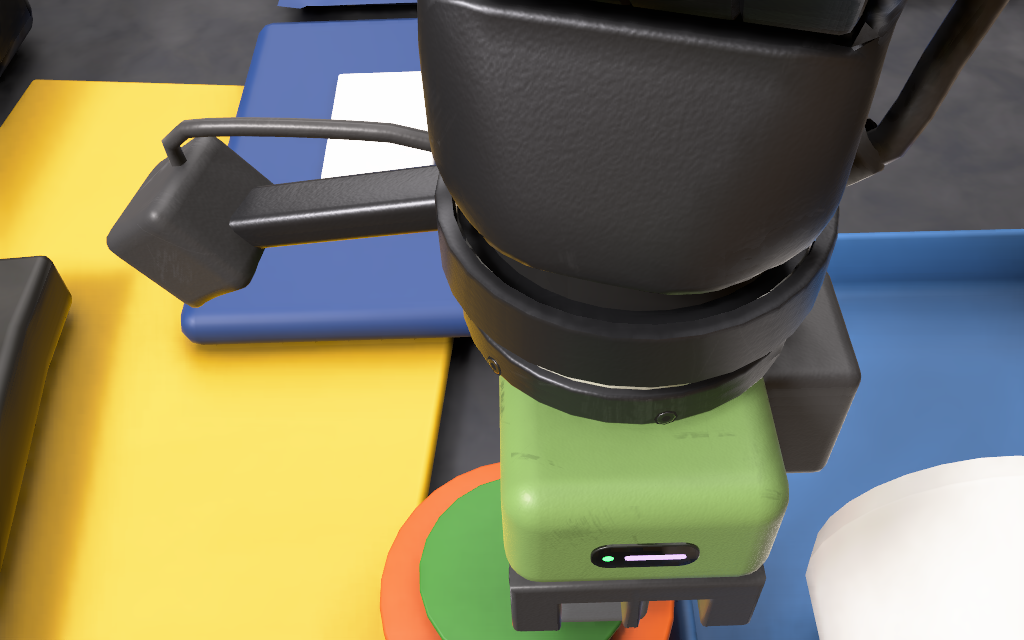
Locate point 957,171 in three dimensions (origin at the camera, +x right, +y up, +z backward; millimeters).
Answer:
(258, 86, -552)

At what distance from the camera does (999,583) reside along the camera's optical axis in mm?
269

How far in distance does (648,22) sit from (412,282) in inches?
13.30

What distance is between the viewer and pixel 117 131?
22.62 inches

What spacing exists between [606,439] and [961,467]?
0.183 metres

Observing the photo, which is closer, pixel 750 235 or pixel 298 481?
pixel 750 235

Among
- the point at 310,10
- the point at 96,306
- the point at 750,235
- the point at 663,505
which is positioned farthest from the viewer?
the point at 310,10

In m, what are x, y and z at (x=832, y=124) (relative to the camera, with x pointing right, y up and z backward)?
(0.043, 0.026, -0.126)

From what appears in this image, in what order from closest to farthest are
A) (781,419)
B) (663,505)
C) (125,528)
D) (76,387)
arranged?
(663,505)
(781,419)
(125,528)
(76,387)

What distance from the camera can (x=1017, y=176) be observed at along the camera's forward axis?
1.798 feet

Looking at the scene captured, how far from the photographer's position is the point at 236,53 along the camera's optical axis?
65.1cm

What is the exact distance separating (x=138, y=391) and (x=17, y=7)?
33.4 centimetres

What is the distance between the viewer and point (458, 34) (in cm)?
13.4

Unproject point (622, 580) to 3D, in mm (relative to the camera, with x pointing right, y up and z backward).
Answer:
(21, -49, -180)

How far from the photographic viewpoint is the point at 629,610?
0.613ft

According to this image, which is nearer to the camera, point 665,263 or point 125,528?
point 665,263

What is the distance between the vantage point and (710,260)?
137mm

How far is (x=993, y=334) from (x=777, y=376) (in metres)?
0.333

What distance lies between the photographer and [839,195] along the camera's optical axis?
139mm

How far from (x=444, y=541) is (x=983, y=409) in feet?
0.891

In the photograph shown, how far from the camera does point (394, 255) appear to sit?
469 mm

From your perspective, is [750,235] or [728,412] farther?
[728,412]

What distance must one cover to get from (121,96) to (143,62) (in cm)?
6.1
